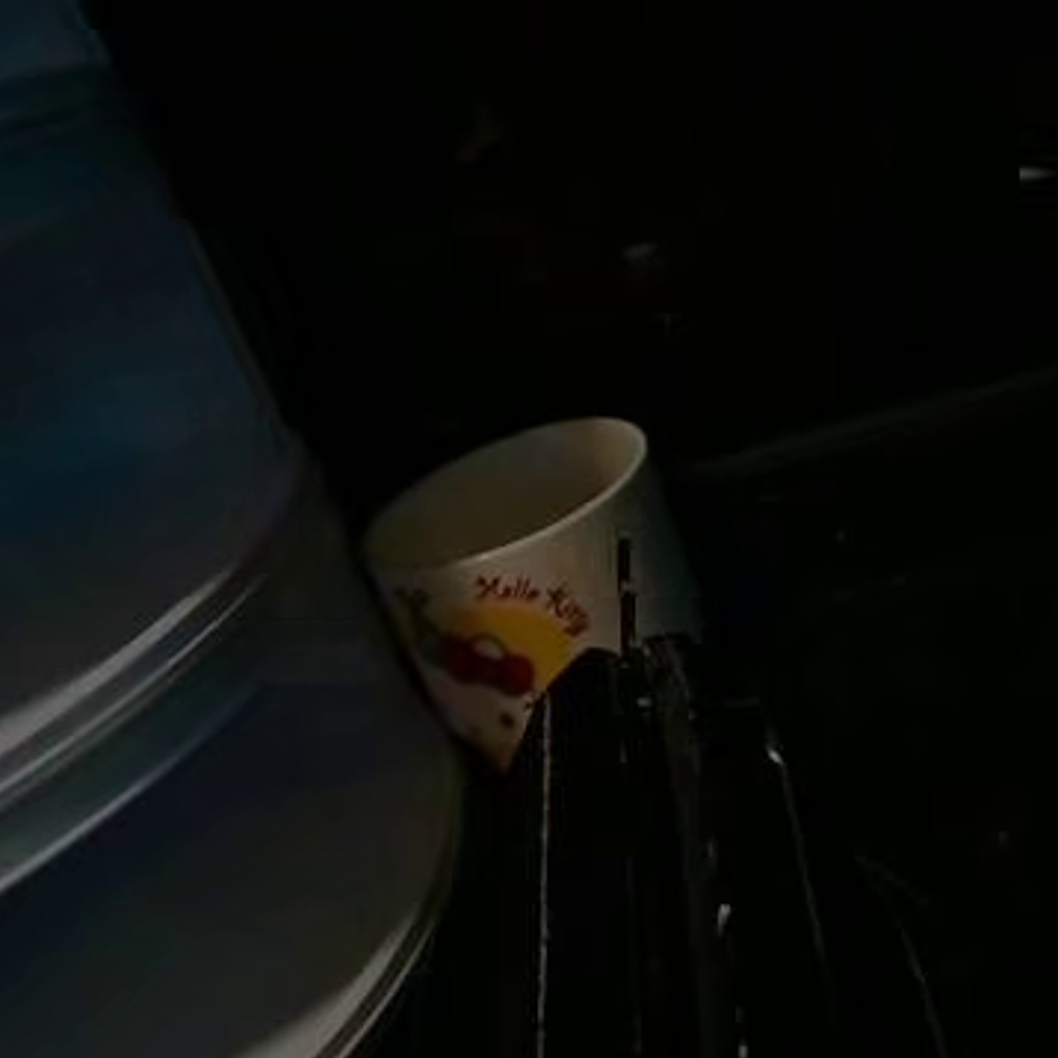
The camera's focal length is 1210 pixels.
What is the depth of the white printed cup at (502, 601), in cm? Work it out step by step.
Physical span ≈ 8.3 cm
Opposite edges: (405, 650), (670, 518)
Span in the image = √((670 − 405)² + (650 − 518)²) = 296 px
Distance from the camera = focal length × physical span ÷ span in the image = 1210 × 8.3 ÷ 296 = 33.9 cm
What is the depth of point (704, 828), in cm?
7.4
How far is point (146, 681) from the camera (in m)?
0.222
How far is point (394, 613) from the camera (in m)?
0.340
